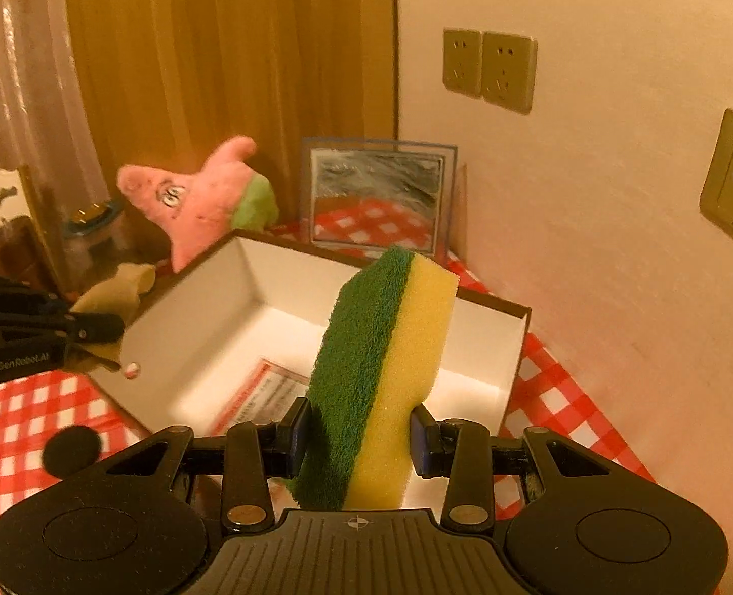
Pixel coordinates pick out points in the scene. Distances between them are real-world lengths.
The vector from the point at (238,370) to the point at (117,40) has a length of 49 cm.
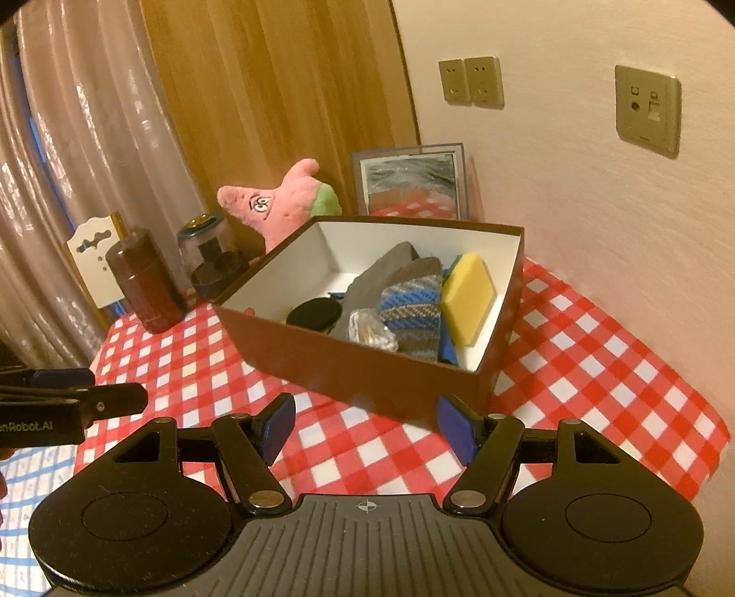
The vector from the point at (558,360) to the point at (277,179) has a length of 62 cm.
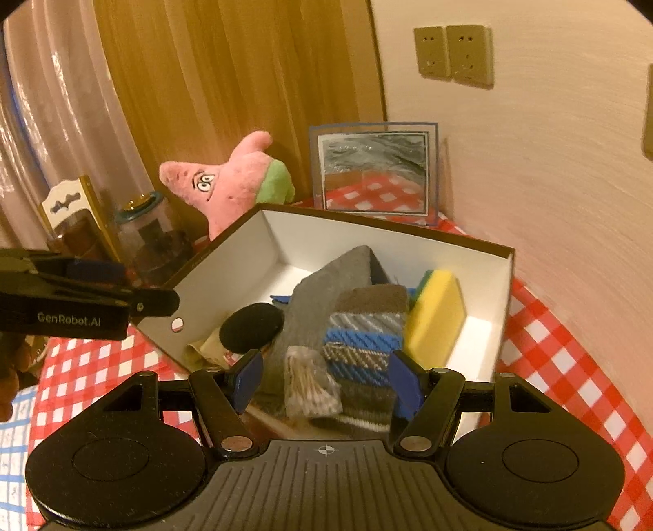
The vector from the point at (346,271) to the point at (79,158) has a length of 140 cm.
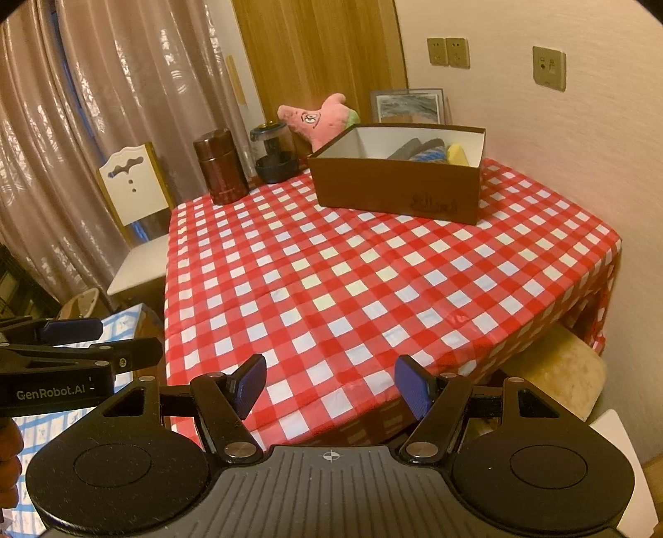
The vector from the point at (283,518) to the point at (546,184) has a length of 79 cm.
